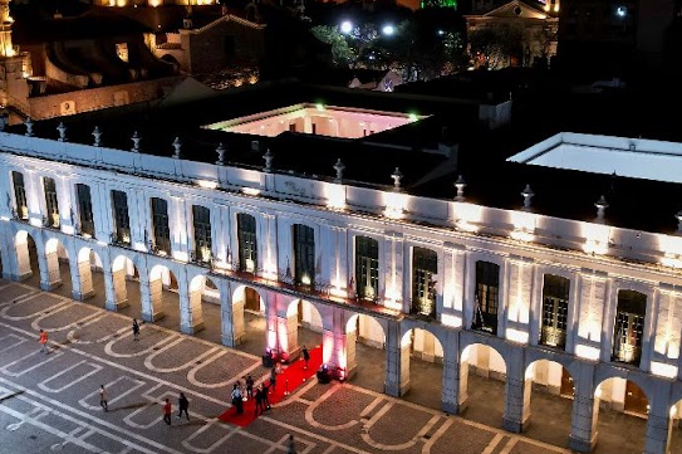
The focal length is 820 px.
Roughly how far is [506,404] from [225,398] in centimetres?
1485

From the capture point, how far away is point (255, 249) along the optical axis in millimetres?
46713

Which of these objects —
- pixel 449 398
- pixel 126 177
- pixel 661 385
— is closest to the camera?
pixel 661 385

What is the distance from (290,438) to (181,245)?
15.8 meters

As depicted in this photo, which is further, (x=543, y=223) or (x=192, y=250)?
(x=192, y=250)

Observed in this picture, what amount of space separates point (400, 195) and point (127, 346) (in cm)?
2065

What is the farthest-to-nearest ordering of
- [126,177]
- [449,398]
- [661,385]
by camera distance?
[126,177] → [449,398] → [661,385]

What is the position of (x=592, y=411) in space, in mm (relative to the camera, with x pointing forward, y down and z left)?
(37738, 8508, -11589)

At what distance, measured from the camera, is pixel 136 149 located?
49.6 m

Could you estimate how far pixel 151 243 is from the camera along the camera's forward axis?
5092cm

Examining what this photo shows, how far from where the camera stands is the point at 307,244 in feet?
146

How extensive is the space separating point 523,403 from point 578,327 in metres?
5.39

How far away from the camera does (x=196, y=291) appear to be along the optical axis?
51284 millimetres

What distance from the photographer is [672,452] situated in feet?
126

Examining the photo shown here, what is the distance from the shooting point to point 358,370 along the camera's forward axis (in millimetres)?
47070

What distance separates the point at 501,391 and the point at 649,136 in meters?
20.9

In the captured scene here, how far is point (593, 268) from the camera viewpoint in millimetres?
35318

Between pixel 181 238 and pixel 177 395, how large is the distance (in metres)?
9.46

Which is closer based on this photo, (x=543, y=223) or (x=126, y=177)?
(x=543, y=223)

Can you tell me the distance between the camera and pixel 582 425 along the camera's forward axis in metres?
38.2

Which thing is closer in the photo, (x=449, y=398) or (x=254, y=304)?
(x=449, y=398)

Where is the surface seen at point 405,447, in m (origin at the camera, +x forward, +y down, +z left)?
(39.52, 10.45, -3.08)

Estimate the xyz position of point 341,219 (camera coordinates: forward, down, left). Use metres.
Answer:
(42.23, -0.39, -0.03)
